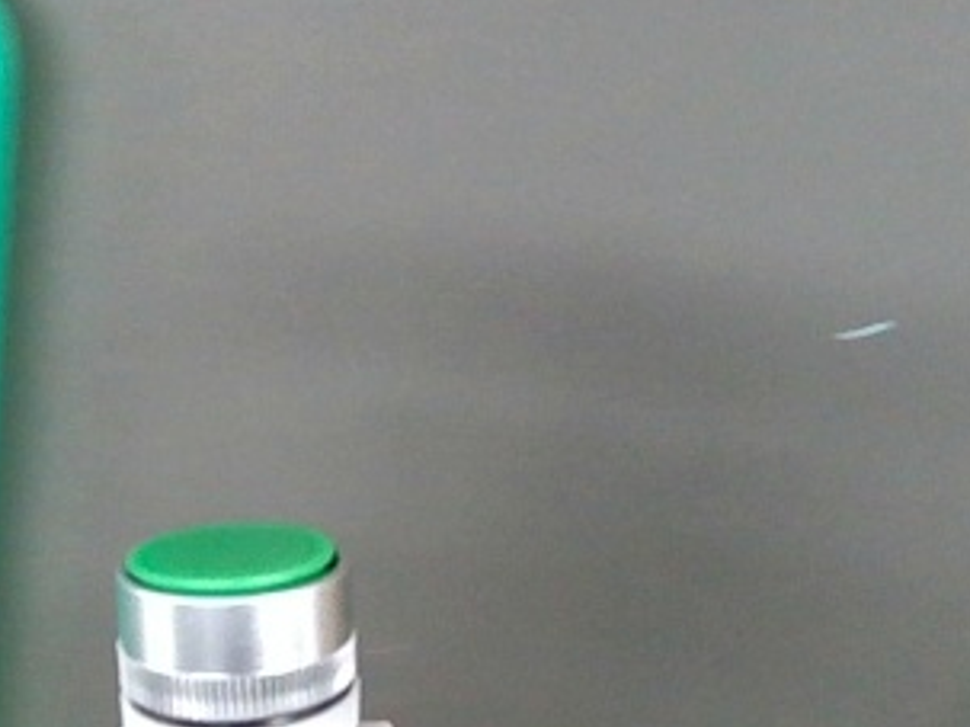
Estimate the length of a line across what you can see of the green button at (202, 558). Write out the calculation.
Real size: about 2.5 cm
Edges: (129, 558), (334, 558)
Size in pixels = 334 - 129 = 205 px
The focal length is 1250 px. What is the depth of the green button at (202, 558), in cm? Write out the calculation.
Distance = focal length * real size / size in pixels = 1250 * 2.5 / 205 = 15.2 cm
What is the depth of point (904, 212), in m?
0.368
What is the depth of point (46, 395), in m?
0.392
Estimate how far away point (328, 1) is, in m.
0.347
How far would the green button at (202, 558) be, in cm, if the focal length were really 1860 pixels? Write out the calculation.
Distance = focal length * real size / size in pixels = 1860 * 2.5 / 205 = 22.7 cm
